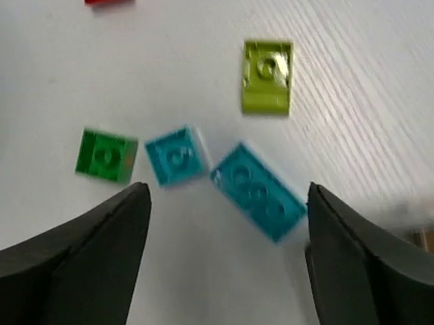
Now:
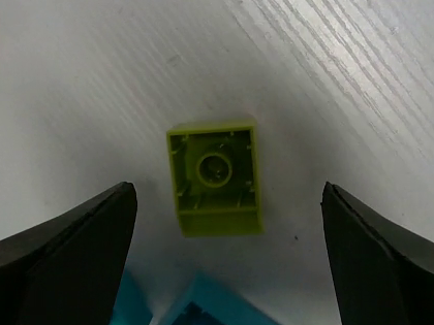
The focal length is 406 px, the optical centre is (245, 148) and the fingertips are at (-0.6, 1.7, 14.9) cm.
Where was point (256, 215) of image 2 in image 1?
[287, 104]
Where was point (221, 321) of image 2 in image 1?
[256, 159]
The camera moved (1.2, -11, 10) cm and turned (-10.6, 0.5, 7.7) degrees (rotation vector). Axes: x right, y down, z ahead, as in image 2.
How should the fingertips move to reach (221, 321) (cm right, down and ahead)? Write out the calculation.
Same point in image 1: (256, 159)
Lens distortion: small
Without the rotation = (256, 159) rotated by (10.6, -0.5, -7.7) degrees = (249, 82)
Shift in y = 82 − 321 = -239 px
Pixels from centre = 82 − 148 = -66 px
Depth = (focal length × move down − pixels from centre × move ahead) ÷ shift = (406 × (-11) − (-66) × 10) ÷ (-239) = (-4466 − (-660)) ÷ (-239) = -3806 ÷ (-239) = 15.9 cm
Right of the camera = (x − centre x) × depth ÷ focal length = (221 − 245) × 15.9 ÷ 406 = -0.9 cm
Down from the camera = (y − centre y) × depth ÷ focal length = (321 − 148) × 15.9 ÷ 406 = 6.8 cm
From the fingertips = (right, down, depth) − fingertips = (-0.9, 6.8, 15.9) − (-0.6, 1.7, 14.9) = (-0.3, 5.1, 1.0) cm
Between the fingers? no
